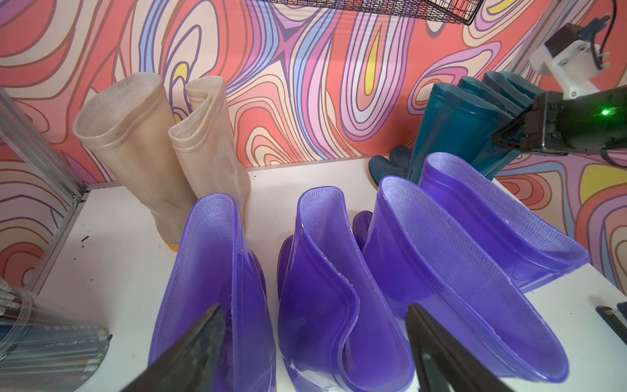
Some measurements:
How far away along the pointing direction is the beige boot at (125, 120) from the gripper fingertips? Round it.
Looks like 0.20 m.
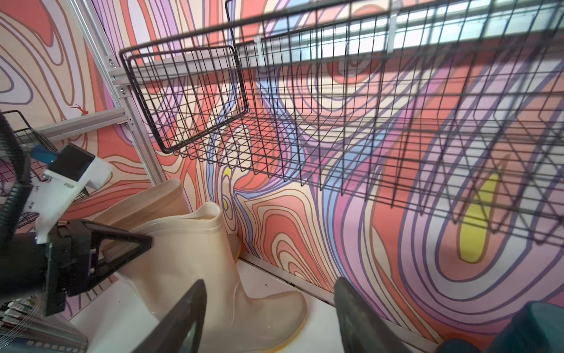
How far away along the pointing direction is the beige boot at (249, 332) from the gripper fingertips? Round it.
Looks like 0.14 m.
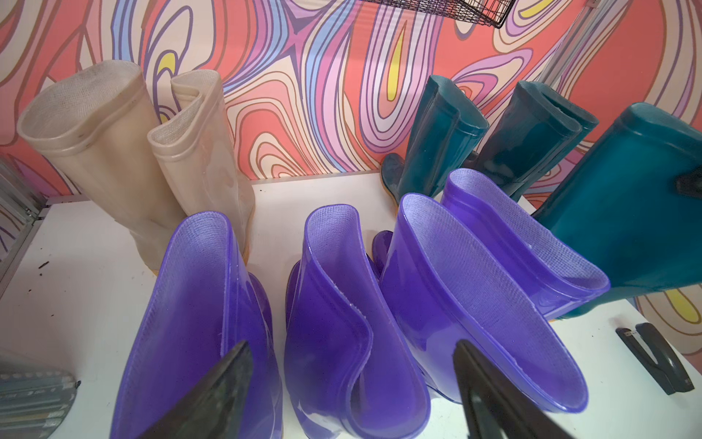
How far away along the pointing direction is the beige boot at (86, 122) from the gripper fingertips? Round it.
Looks like 0.17 m.
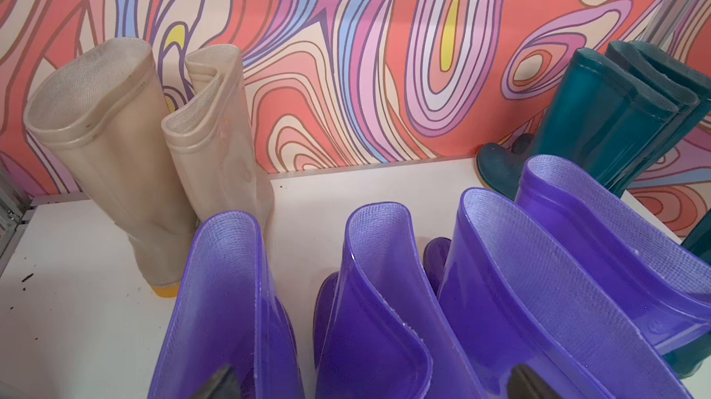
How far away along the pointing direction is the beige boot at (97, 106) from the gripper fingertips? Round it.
Looks like 0.20 m.
